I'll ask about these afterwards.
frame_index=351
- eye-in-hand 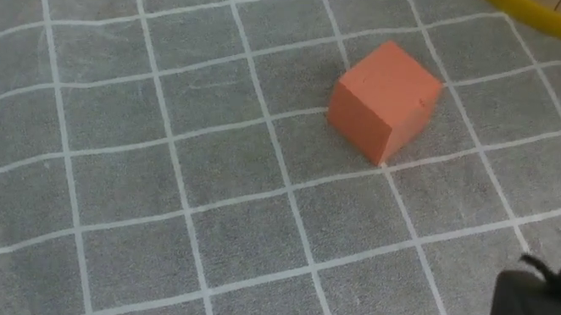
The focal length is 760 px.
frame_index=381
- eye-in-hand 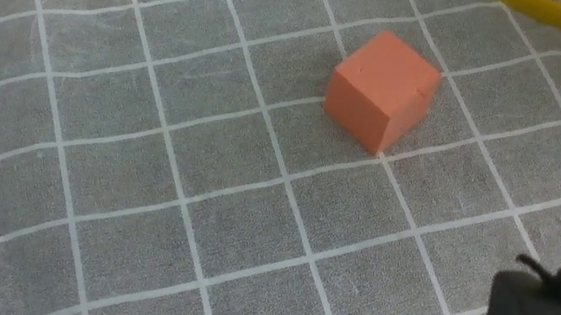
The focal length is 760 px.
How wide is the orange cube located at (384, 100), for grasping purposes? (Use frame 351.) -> 4.7 cm
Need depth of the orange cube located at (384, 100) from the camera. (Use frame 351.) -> 33.6 cm
